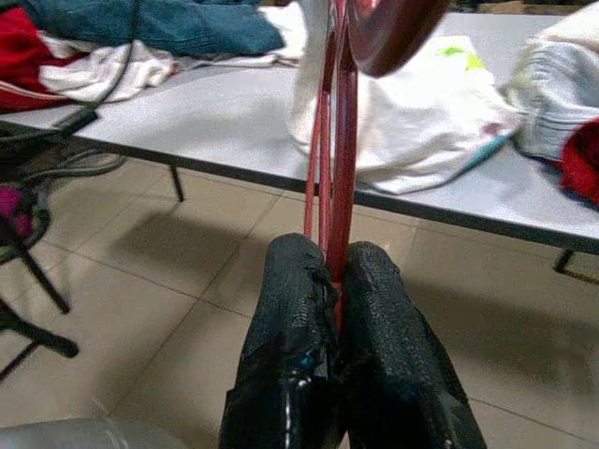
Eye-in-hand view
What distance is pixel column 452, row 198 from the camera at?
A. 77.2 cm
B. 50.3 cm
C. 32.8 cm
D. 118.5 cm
C.
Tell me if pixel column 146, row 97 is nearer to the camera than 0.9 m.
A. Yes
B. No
A.
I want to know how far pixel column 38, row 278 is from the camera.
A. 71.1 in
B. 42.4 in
B.
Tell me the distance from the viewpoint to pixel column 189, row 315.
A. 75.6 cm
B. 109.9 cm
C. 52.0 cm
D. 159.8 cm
B.
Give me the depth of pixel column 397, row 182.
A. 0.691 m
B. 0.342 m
B.
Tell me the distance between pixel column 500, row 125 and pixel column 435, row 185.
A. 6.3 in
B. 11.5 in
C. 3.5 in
C.
